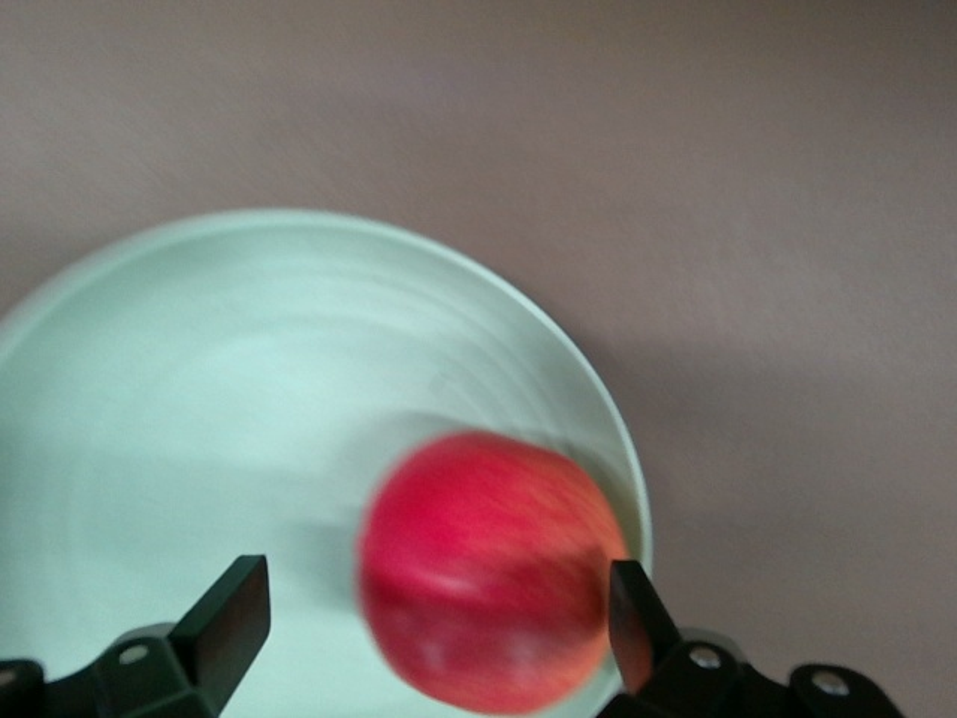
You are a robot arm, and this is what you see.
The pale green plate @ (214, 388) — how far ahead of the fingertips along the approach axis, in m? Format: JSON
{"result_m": 0.039}
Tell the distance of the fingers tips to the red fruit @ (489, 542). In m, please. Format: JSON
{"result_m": 0.023}
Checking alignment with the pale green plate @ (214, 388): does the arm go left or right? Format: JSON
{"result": "left"}
